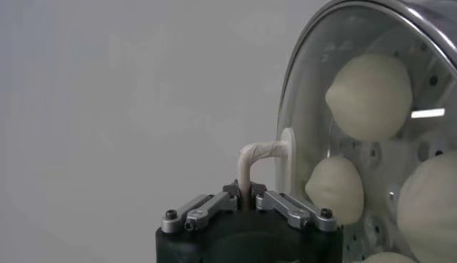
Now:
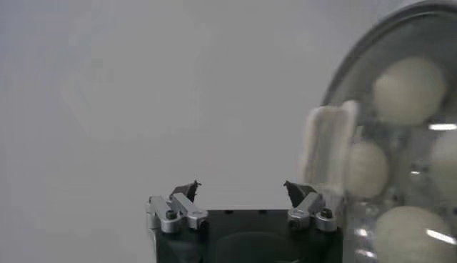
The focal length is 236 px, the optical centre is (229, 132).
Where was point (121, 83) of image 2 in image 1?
[59, 138]
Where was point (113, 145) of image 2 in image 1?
[69, 206]
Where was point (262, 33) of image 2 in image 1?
[199, 42]
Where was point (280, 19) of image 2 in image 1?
[215, 20]
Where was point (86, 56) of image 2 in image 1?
[12, 118]
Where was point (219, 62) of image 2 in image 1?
[160, 86]
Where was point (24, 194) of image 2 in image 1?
out of view
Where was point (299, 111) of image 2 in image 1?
[260, 116]
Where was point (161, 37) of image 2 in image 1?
[89, 76]
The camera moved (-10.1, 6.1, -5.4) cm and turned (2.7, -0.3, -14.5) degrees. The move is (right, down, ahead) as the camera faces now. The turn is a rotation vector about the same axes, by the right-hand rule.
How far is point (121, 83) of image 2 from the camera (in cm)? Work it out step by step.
In image 1: (59, 138)
Lens distortion: small
Without the rotation = (59, 138) rotated by (-2.7, 0.3, 14.5) degrees = (64, 107)
Disparity in x = 64 - 121 = -57 px
Pixels from centre = 64 - 229 = -165 px
Depth = (focal length * move right - pixels from centre * move ahead) / disparity = (236 * (-10.1) - (-165) * (-5.4)) / (-57) = (-2383.6 - 891) / (-57) = -3274.6 / (-57) = 57.4 cm
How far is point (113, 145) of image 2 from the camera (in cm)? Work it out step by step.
In image 1: (69, 206)
Lens distortion: small
Without the rotation = (69, 206) rotated by (-2.7, 0.3, 14.5) degrees = (54, 175)
Disparity in x = 54 - 113 = -59 px
Pixels from centre = 54 - 229 = -175 px
Depth = (focal length * move right - pixels from centre * move ahead) / disparity = (236 * (-10.1) - (-175) * (-5.4)) / (-59) = (-2383.6 - 945) / (-59) = -3328.6 / (-59) = 56.4 cm
